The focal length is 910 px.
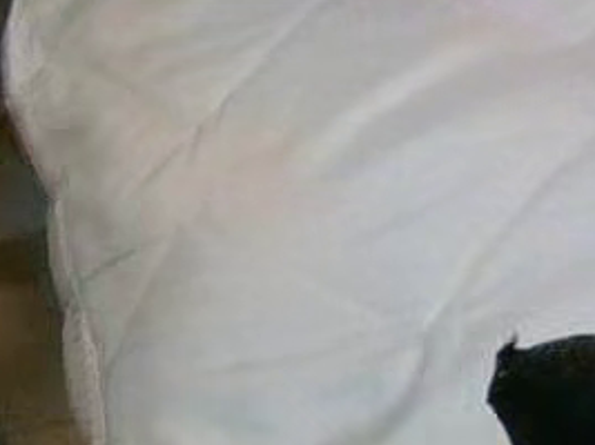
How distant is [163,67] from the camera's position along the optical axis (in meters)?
0.330

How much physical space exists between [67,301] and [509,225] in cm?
15.4

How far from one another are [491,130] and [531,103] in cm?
1.6

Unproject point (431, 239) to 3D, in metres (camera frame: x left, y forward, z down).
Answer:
(-0.038, 0.279, 0.005)

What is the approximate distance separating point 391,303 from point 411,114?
6.7 cm

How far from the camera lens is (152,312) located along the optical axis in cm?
29.1

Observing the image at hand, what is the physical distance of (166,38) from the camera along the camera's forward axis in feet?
1.101

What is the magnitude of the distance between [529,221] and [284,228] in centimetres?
7.1

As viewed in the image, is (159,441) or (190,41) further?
(190,41)

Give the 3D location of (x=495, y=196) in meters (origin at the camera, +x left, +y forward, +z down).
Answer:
(-0.057, 0.285, -0.007)

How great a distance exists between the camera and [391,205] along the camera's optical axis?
0.940ft

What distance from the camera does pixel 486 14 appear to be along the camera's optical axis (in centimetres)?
32.2

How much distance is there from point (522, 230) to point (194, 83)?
0.121 m

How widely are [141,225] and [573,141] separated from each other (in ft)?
0.448

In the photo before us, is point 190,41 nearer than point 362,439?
No

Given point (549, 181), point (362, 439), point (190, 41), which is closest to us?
point (362, 439)

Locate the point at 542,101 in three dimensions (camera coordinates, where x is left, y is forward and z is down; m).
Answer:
(-0.073, 0.303, -0.037)

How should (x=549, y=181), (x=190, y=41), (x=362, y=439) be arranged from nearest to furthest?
(x=362, y=439), (x=549, y=181), (x=190, y=41)

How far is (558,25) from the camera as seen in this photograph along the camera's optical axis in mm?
319

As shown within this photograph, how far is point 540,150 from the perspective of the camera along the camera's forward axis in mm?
293

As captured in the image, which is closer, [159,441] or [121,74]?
[159,441]

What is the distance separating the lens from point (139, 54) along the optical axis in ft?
1.103

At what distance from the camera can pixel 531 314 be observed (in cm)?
26.5
